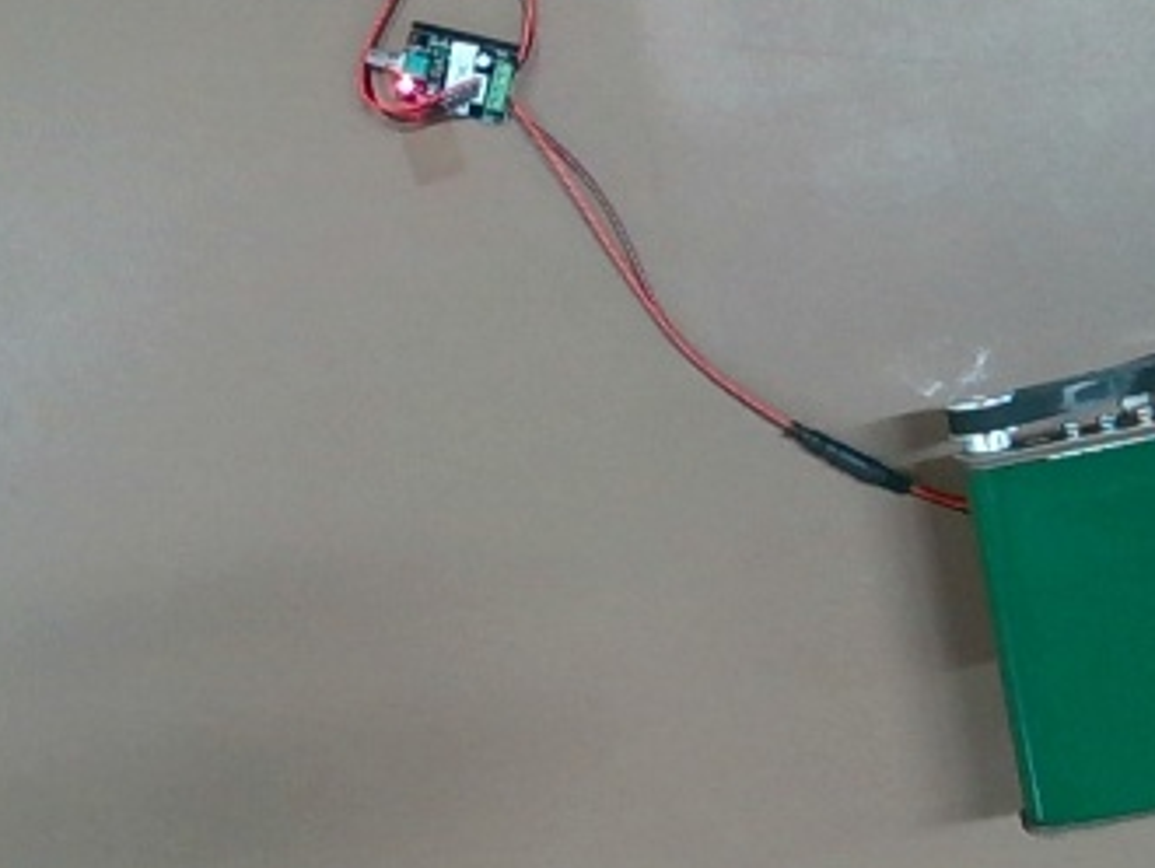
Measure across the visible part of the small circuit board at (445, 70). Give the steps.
Actual span ≈ 5.1 cm
Edge pixels: (400, 59), (512, 86)
Apparent span = √((512 − 400)² + (86 − 59)²) = 115 px
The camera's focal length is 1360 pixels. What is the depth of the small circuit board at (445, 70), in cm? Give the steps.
Depth = focal length × actual span ÷ apparent span = 1360 × 5.1 ÷ 115 = 60.3 cm
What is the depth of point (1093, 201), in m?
0.589
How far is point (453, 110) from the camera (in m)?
0.602
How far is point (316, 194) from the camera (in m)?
0.612
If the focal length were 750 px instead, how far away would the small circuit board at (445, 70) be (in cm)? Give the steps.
Depth = focal length × actual span ÷ apparent span = 750 × 5.1 ÷ 115 = 33.3 cm
